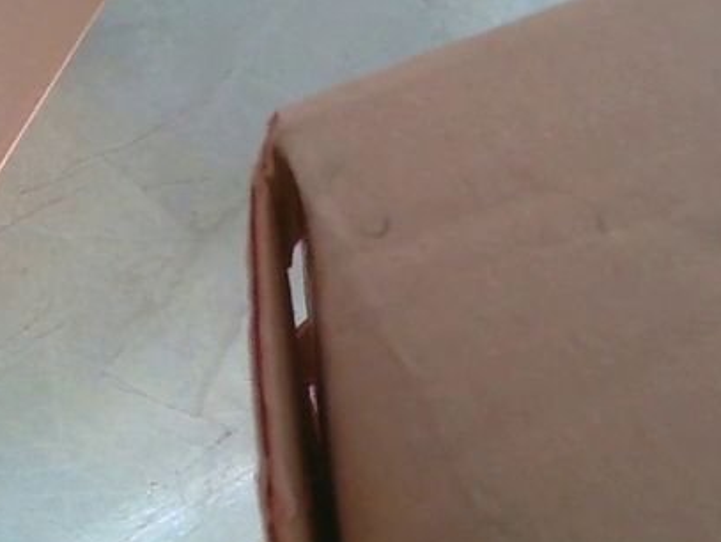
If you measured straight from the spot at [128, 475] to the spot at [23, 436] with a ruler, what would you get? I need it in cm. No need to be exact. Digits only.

4

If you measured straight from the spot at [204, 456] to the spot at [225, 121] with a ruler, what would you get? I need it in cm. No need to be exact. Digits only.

13

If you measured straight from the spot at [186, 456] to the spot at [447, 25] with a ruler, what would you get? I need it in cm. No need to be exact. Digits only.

22

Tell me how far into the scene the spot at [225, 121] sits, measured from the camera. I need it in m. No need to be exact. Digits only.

0.26

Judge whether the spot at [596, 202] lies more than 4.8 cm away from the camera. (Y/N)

Y

